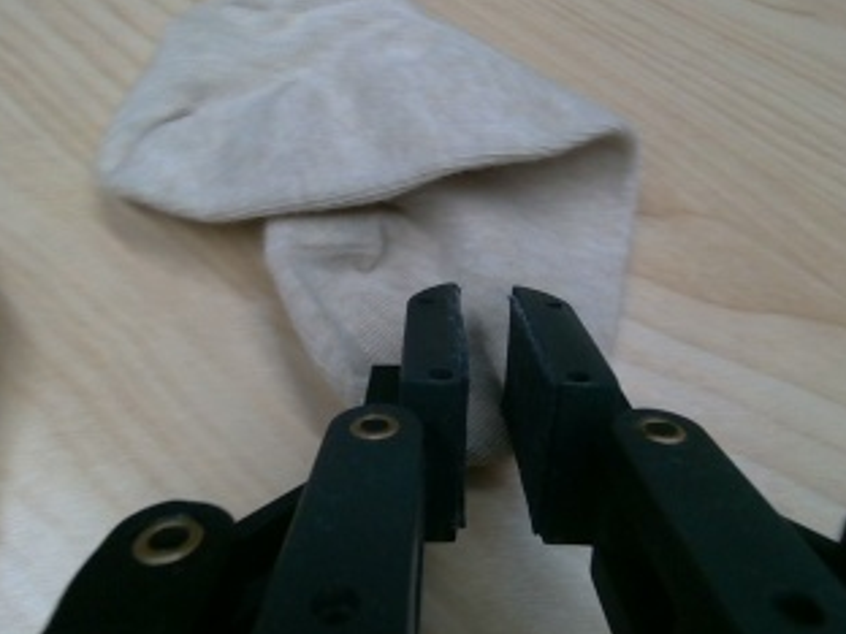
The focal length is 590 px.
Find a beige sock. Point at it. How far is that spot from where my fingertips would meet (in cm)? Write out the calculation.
Where the fingertips would meet: pixel (482, 351), depth ≈ 11.2 cm
Beige sock: pixel (324, 115), depth ≈ 11.9 cm
Ahead = object depth − fingertip depth = 11.9 − 11.2 = 0.7 cm
Right of the fingertips ≈ -3.1 cm
Down from the fingertips ≈ -4.7 cm
Straight-line distance = √(ahead² + right² + down²) = √(0.7² + (-3.1)² + (-4.7)²) = 5.7 cm
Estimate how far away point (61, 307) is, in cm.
11.1
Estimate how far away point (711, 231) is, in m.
0.138
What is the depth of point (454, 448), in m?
0.074
